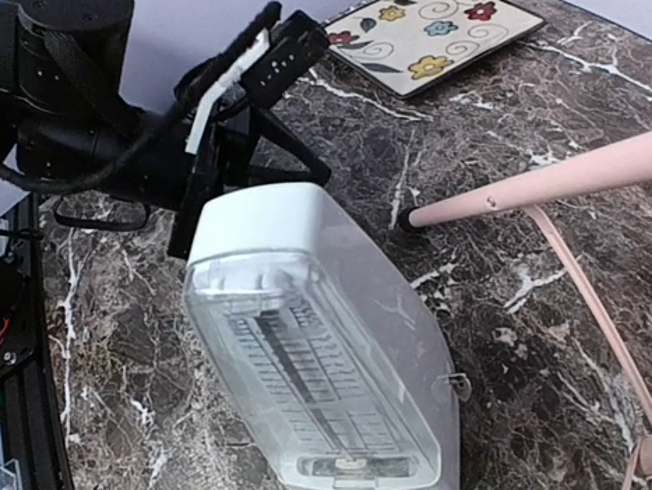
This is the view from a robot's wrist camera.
The distance between the lens and pixel <179, 143> is 10.0 in.
The distance between the lens and pixel <490, 145> is 15.3 in.
Relative to the camera, pixel <126, 448> sits at a depth of 12.4 in.
The distance between the lens and pixel <462, 272> is 12.8 in.
Pixel <647, 106> sits 14.4 in from the camera.
The distance separating pixel <126, 448> and pixel <104, 374> is roughly 3.0 in.
The depth of pixel <104, 374> is 14.3 in.
The camera sees pixel <172, 265> at a depth of 16.3 in.
